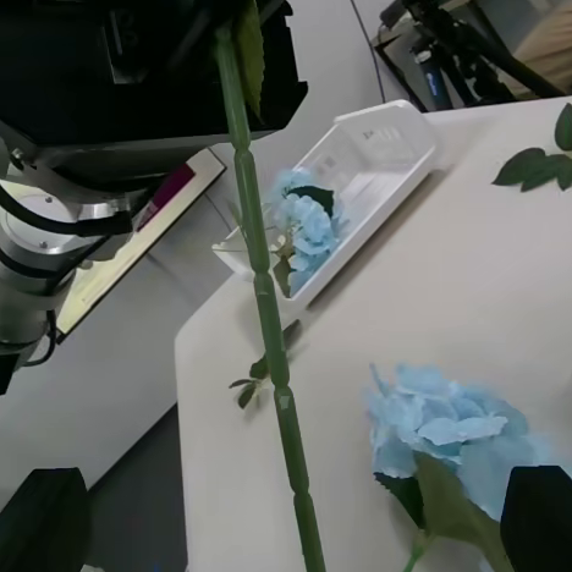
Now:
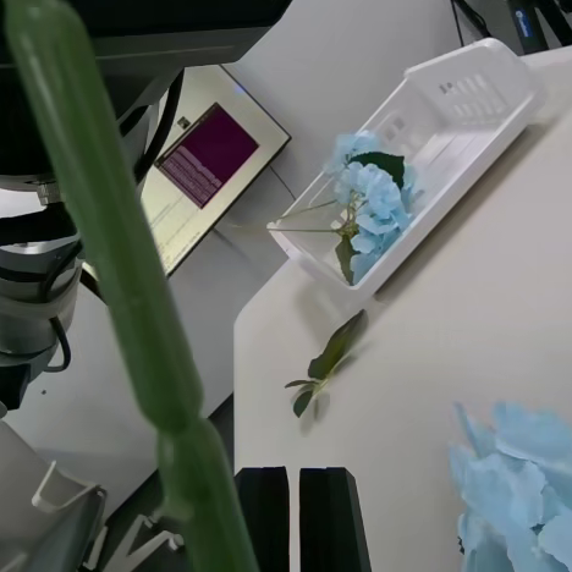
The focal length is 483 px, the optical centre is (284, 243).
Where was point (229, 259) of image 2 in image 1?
[161, 283]
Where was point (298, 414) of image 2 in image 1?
[243, 407]
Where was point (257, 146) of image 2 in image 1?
[193, 174]
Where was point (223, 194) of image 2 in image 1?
[158, 219]
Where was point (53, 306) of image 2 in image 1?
[53, 299]
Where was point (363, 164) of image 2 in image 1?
[299, 196]
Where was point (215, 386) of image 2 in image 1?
[142, 412]
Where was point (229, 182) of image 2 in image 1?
[165, 208]
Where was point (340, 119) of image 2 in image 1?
[273, 152]
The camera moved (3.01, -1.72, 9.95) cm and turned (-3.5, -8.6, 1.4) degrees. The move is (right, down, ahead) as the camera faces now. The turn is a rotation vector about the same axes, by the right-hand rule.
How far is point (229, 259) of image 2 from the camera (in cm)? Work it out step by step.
In image 1: (161, 283)
Lens distortion: small
With the camera's turn undone = (161, 283) rotated by (3.5, 8.6, -1.4) degrees = (237, 255)
Parallax in x = 237 − 229 = 8 px, too small to triangulate
Depth ≈ 240.4 cm
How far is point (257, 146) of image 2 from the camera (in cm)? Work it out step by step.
In image 1: (193, 174)
Lens distortion: small
With the camera's turn undone = (193, 174) rotated by (3.5, 8.6, -1.4) degrees = (264, 146)
Parallax in x = 264 − 257 = 7 px, too small to triangulate
Depth ≈ 214.7 cm
